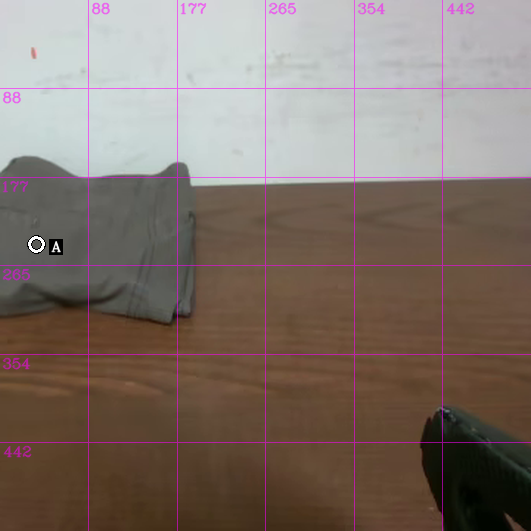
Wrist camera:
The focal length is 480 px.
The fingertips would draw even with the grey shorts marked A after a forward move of 13.1 inches.
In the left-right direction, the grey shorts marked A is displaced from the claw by 5.9 inches to the left.
